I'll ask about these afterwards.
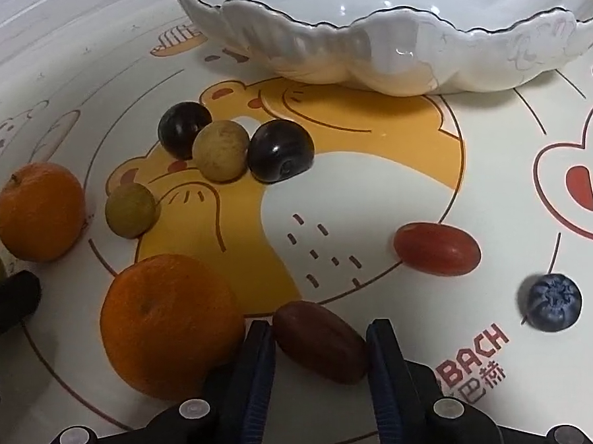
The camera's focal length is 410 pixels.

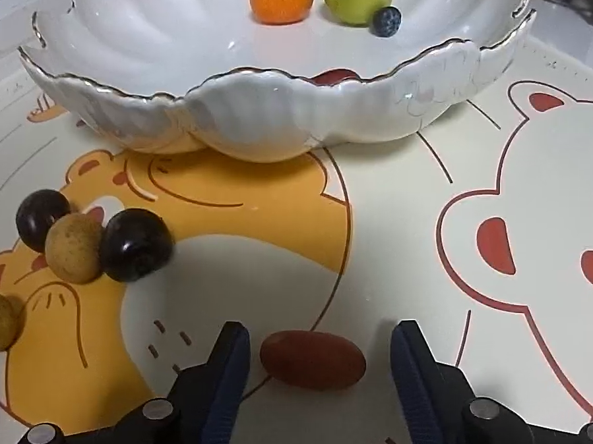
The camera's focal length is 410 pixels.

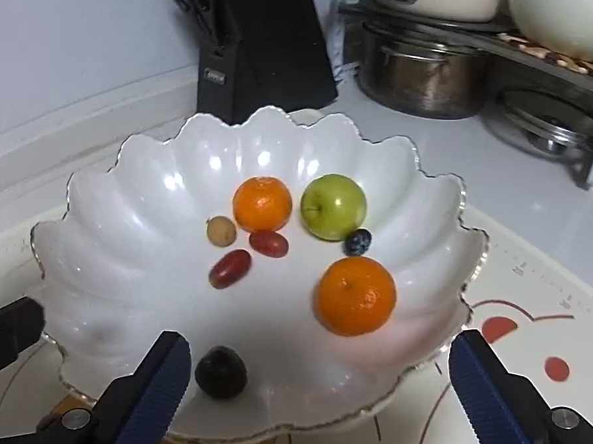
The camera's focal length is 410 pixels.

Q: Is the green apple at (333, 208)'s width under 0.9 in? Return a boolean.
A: false
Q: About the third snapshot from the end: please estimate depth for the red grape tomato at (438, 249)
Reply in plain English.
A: Somewhere near 5.3 in.
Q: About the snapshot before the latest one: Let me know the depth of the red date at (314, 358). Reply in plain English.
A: 4.5 in from the camera.
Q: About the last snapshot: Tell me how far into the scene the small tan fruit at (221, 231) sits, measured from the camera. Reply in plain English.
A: Roughly 11.8 in.
